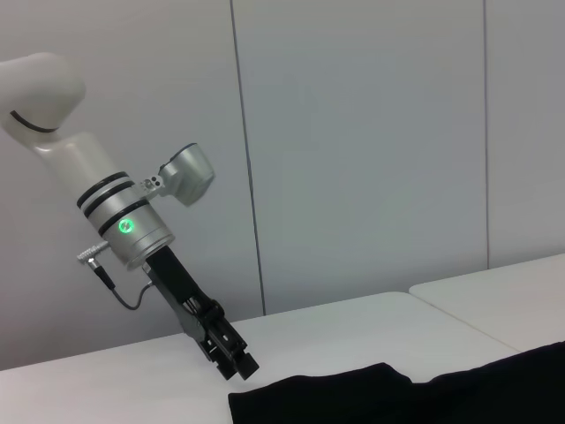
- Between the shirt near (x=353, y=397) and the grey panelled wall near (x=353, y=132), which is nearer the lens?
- The shirt
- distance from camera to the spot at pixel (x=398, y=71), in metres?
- 0.815 m
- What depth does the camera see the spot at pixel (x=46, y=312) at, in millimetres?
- 769 mm
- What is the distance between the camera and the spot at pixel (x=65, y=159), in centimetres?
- 47.9 cm
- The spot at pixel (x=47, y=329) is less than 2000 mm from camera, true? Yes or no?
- Yes
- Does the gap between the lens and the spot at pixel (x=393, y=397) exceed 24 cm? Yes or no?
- Yes
